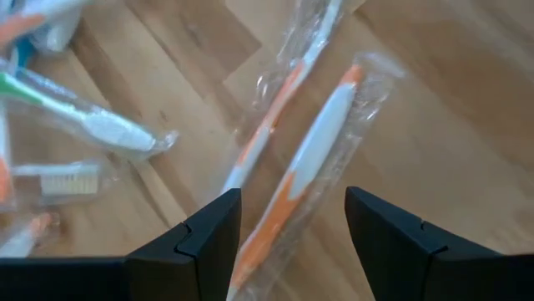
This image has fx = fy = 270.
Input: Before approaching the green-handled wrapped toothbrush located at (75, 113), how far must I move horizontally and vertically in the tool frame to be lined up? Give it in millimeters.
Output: Move the gripper 106 mm to the left and 27 mm up.
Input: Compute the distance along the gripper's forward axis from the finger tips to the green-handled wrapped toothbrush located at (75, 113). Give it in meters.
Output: About 0.032 m along the axis.
